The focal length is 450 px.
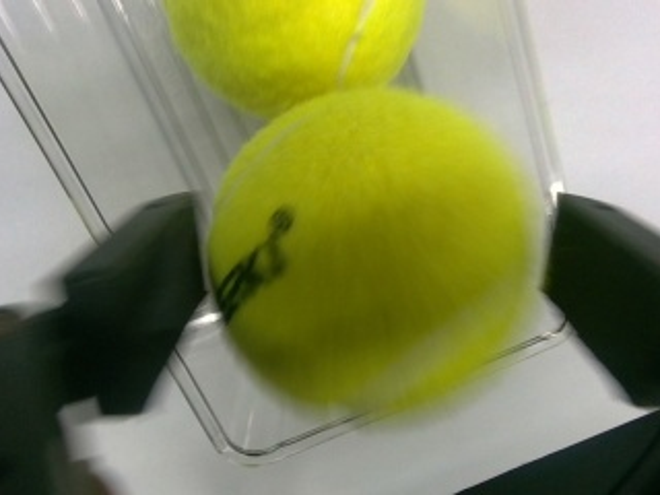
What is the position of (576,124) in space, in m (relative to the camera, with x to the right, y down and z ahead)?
(0.098, -0.049, 0.172)

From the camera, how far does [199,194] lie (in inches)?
6.52

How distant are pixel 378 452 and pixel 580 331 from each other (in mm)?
147

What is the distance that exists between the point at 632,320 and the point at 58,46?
0.18 metres

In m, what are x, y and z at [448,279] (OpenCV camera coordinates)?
(0.018, 0.005, 0.068)

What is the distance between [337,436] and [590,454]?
138 mm

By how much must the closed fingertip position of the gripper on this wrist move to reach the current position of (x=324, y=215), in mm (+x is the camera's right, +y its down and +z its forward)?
(-12, 0, -38)

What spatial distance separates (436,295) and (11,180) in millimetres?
159

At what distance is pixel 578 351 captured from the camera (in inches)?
8.00

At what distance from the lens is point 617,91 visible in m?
0.17

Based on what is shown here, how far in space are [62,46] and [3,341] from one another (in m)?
0.12

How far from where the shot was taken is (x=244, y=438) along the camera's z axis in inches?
7.82

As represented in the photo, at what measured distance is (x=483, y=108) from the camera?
0.17 metres

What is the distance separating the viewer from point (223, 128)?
16.0 cm

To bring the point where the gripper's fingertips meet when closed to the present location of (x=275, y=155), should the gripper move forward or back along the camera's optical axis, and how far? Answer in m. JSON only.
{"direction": "back", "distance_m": 0.033}

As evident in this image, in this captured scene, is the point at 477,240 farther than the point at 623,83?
No

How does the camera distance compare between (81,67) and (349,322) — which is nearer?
(349,322)

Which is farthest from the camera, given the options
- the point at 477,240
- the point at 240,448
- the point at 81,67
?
the point at 240,448

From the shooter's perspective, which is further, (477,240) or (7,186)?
(7,186)

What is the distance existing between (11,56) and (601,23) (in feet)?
0.68

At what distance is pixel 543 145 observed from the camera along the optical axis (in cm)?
17.3

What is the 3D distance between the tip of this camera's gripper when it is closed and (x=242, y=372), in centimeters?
11.1

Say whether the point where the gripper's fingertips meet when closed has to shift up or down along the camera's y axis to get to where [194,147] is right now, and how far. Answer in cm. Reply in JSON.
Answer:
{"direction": "up", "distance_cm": 3.1}

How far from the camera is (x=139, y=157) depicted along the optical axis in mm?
161

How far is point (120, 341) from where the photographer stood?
72 mm

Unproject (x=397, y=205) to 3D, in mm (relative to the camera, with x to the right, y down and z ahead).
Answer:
(10, -6, 67)

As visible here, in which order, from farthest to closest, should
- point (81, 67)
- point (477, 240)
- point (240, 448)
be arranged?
1. point (240, 448)
2. point (81, 67)
3. point (477, 240)
